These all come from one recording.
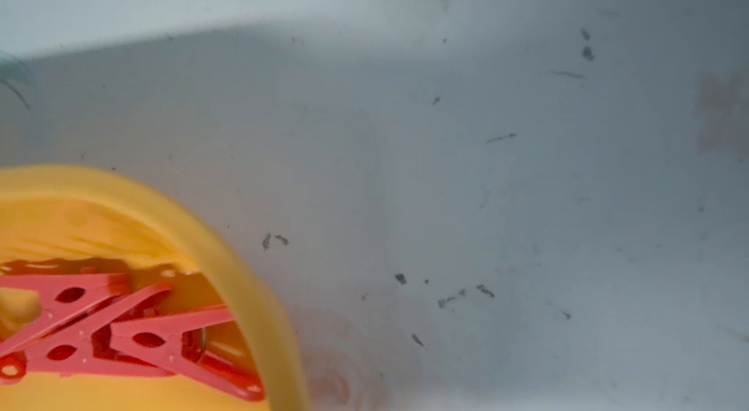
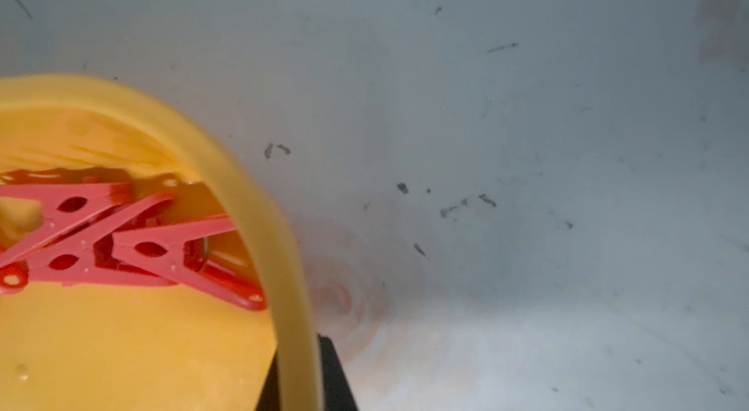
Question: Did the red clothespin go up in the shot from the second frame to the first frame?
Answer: no

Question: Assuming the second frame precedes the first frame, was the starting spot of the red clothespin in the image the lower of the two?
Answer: no

